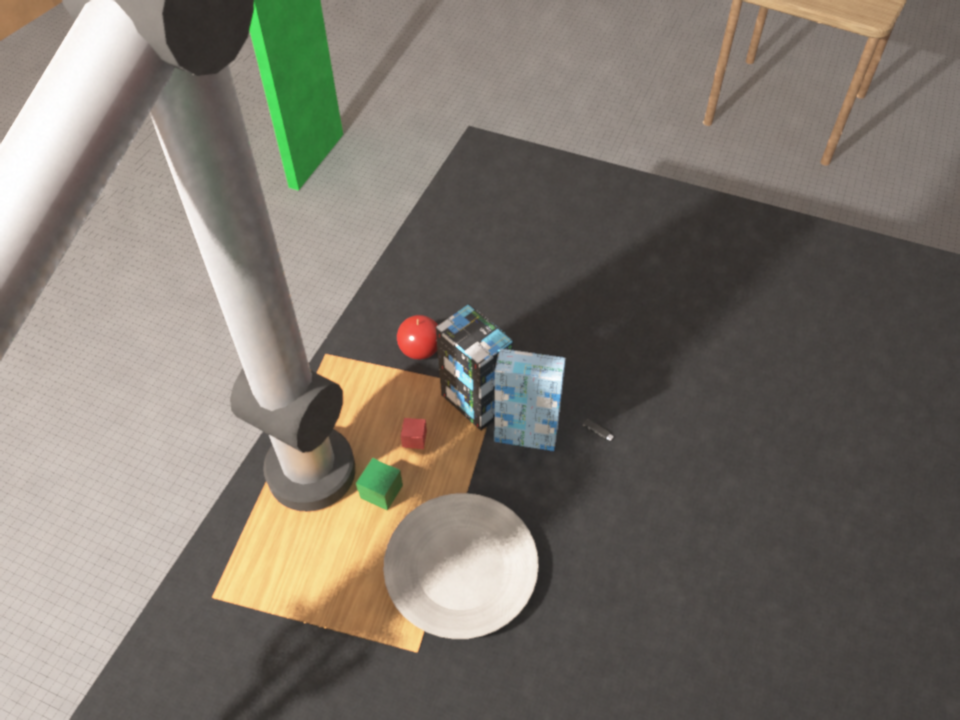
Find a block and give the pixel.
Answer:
(413,433)

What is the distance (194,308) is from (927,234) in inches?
80.74

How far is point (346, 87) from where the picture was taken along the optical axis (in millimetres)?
2893

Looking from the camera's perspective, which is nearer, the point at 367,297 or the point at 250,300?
the point at 250,300

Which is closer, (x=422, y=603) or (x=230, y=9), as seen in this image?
(x=230, y=9)

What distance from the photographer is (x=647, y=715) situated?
1.04 m

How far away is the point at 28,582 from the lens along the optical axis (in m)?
1.86

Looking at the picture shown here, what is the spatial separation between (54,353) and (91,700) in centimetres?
140.2

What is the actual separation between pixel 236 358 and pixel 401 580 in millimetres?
1243

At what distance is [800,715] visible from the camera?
103.4 cm

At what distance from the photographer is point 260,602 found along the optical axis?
1.12 meters

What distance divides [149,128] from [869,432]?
2.38 metres

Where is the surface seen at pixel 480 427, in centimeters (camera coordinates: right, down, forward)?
(0.1, 9.9, 126.9)

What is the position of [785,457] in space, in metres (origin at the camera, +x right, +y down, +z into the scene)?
(0.440, 0.141, 1.247)

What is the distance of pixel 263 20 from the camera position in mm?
2159

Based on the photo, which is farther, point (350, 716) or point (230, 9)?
point (350, 716)

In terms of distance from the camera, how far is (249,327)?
3.013ft

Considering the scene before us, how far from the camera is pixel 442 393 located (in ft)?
4.29

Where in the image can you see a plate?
[460,566]
